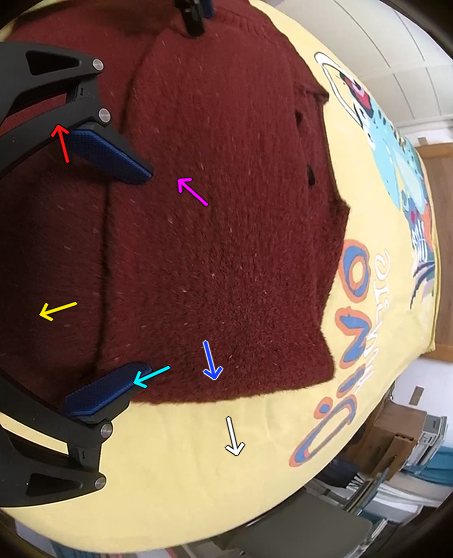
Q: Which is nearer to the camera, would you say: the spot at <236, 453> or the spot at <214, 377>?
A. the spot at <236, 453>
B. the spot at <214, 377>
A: B
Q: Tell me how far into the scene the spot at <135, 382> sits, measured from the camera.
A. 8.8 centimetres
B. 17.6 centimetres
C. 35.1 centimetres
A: A
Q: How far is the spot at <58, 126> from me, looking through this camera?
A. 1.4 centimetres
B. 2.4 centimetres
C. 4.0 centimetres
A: C
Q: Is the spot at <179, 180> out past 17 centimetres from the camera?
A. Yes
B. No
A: B
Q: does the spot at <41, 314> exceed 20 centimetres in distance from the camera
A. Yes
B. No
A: B
